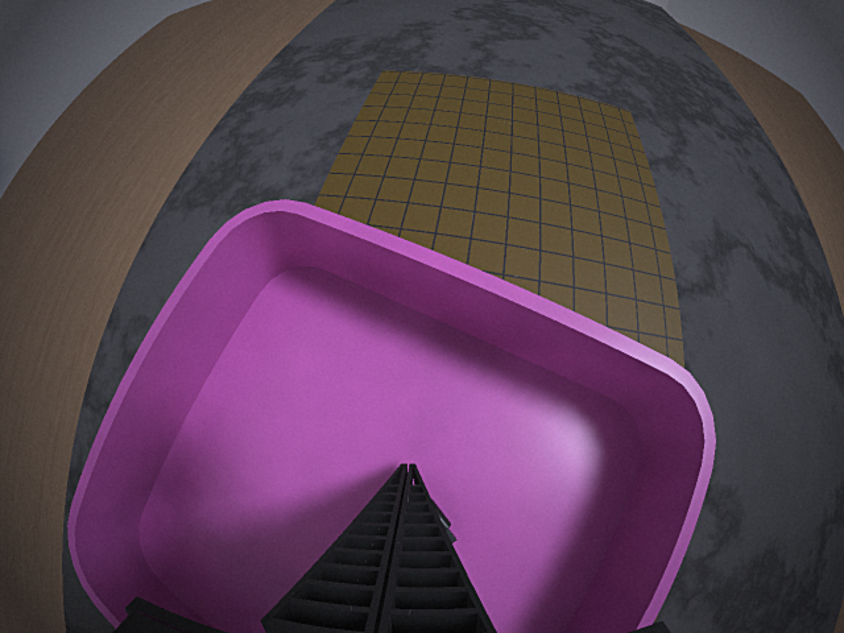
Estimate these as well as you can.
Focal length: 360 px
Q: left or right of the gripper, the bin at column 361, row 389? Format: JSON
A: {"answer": "left"}
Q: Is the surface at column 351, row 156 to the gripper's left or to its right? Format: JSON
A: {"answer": "left"}
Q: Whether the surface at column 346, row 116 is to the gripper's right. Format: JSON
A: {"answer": false}
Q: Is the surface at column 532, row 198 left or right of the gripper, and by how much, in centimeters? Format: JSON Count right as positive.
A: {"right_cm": 7}
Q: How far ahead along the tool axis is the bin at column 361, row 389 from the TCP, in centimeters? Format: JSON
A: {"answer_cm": 2}
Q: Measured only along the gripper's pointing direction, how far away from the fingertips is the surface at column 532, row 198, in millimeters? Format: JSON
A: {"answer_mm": 77}
